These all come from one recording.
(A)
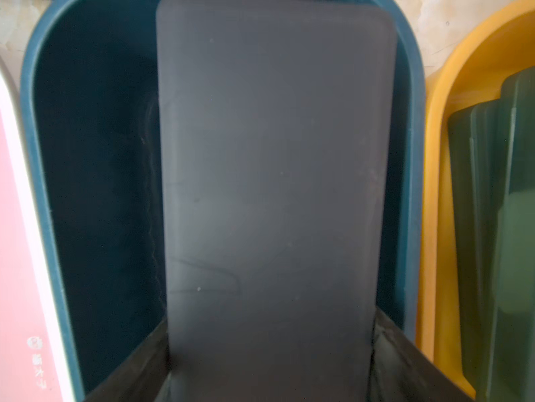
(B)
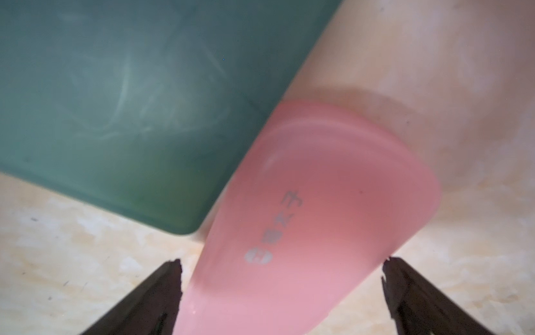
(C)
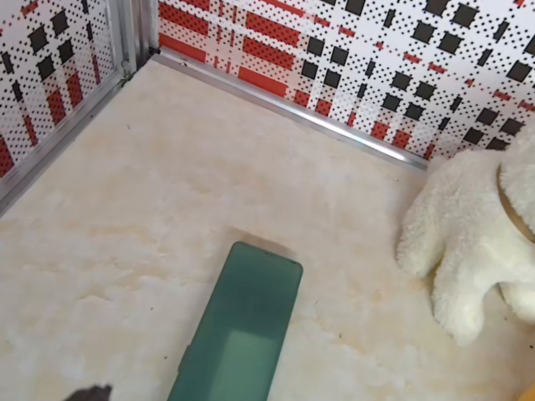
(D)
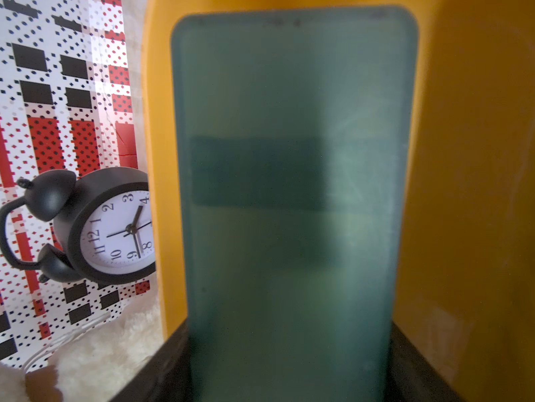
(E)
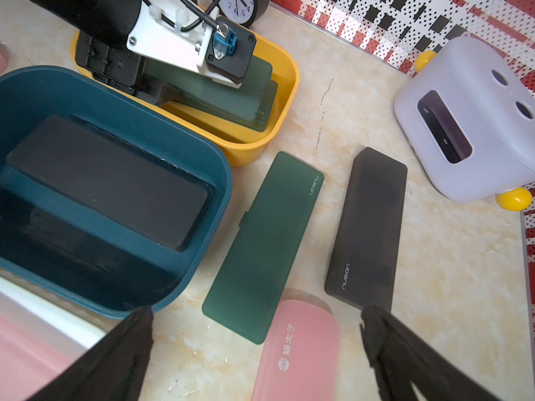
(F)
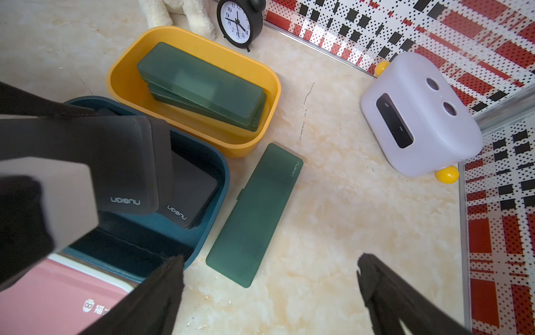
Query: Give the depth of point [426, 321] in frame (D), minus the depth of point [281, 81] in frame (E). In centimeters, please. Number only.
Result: -21.4
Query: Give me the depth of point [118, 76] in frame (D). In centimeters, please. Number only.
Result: 29.8
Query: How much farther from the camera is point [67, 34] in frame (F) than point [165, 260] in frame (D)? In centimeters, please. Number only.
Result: 23.7
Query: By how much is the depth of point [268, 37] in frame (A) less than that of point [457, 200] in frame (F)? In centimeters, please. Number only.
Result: 31.9
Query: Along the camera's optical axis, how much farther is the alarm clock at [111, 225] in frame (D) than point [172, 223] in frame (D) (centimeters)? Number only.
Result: 6.7
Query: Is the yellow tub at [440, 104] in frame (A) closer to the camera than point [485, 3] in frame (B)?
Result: No
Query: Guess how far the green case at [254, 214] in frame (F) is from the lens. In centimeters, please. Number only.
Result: 28.3
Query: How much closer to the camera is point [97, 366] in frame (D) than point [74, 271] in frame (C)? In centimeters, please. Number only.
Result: 22.5
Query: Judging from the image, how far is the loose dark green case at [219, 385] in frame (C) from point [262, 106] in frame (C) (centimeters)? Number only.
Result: 32.8
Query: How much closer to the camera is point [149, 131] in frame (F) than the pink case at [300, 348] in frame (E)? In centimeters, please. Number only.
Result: 9.6
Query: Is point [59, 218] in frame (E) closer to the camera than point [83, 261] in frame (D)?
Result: No
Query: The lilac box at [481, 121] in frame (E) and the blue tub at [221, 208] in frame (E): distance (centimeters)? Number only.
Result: 32.7
